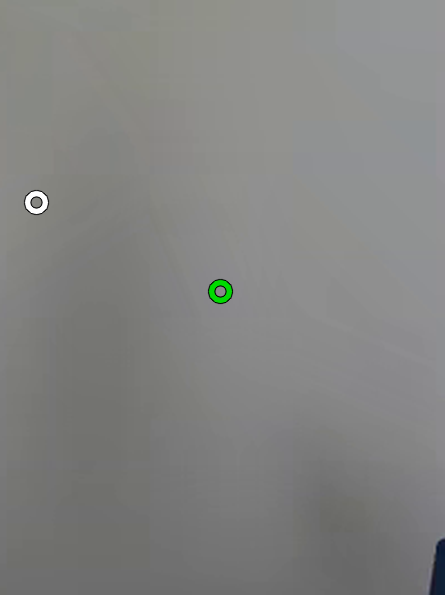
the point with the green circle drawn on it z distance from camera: 25.4 cm
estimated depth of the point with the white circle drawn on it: 25.6 cm
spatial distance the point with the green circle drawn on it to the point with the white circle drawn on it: 6.0 cm
